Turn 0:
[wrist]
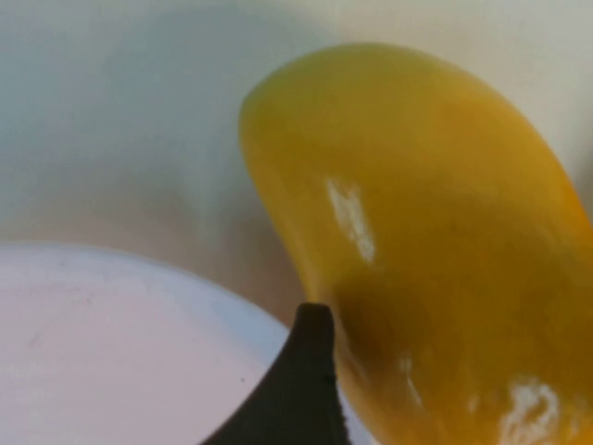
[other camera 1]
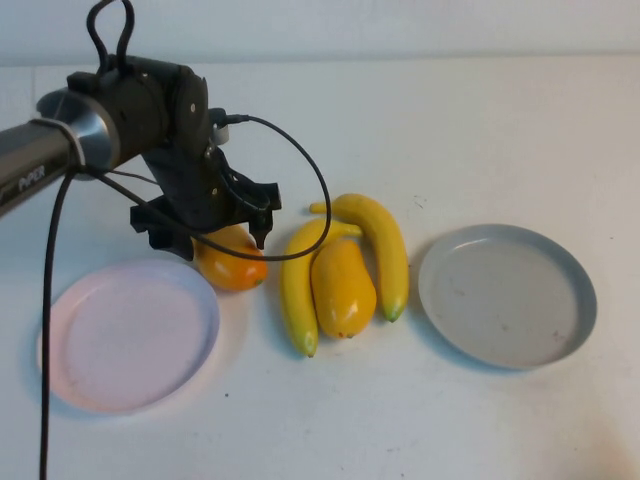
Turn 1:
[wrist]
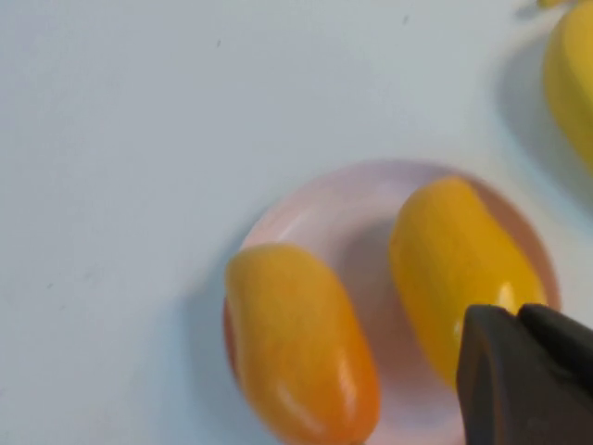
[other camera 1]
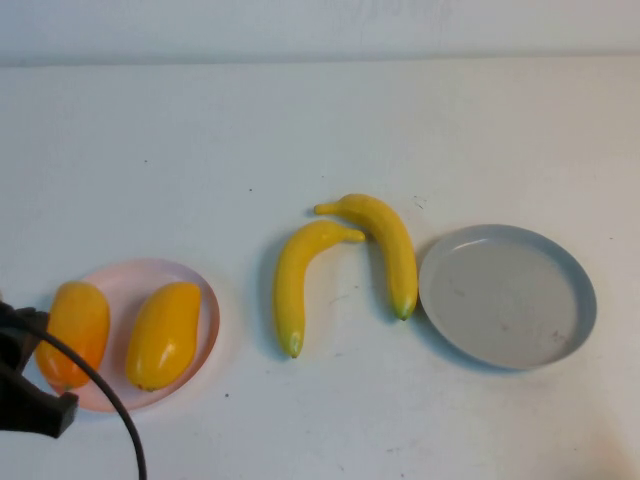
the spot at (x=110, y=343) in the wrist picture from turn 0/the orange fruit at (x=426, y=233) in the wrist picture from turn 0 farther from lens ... the spot at (x=110, y=343) in the wrist picture from turn 0
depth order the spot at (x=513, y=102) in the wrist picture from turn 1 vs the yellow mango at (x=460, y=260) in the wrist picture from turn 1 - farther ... the spot at (x=513, y=102) in the wrist picture from turn 1
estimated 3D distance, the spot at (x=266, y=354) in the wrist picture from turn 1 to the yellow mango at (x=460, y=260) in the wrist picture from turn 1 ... 4.1 inches
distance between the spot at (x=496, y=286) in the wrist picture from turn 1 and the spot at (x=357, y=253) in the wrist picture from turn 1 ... 4.2 inches
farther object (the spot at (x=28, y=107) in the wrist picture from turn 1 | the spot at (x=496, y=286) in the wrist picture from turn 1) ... the spot at (x=28, y=107) in the wrist picture from turn 1
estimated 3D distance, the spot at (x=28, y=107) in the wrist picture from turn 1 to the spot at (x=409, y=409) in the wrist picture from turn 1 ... 16.2 inches
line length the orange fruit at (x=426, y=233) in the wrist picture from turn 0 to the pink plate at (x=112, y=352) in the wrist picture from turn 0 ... 3.9 inches
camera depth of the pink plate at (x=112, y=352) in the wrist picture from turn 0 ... 6.3 inches
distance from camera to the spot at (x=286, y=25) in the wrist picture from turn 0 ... 6.0 inches
